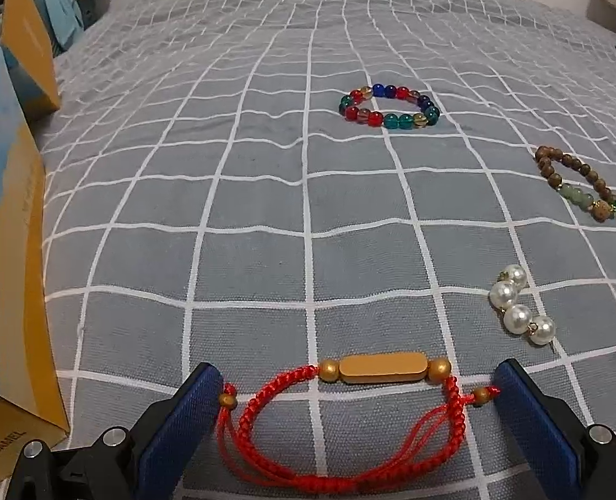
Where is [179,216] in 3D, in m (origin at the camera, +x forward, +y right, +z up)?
(0.156, -0.062, 0.017)

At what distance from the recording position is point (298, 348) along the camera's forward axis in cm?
11.6

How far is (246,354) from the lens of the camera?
0.378 feet

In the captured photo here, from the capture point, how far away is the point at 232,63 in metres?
0.304

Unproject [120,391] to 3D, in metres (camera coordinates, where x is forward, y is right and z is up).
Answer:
(0.102, -0.070, -0.049)

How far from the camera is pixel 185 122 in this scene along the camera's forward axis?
21.6 centimetres

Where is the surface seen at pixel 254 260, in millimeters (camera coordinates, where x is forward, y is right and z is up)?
(141, -23, -4)

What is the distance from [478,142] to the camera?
185mm

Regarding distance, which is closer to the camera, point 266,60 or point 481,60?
point 266,60

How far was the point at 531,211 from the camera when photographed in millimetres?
147

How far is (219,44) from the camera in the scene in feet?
1.327

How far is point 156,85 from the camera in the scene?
0.938ft

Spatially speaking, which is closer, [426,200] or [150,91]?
[426,200]

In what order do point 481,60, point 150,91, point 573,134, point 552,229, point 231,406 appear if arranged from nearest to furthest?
point 231,406
point 552,229
point 573,134
point 150,91
point 481,60

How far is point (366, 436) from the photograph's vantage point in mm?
92

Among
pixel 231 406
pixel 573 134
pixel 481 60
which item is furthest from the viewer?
pixel 481 60

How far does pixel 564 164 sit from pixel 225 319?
0.741 ft

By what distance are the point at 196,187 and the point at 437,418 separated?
5.96 inches

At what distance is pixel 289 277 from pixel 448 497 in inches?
3.91

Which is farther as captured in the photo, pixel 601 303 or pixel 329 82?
pixel 329 82

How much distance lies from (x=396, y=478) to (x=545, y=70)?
0.546 metres

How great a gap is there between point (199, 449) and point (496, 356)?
107 mm

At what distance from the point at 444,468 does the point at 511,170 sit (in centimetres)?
16.2
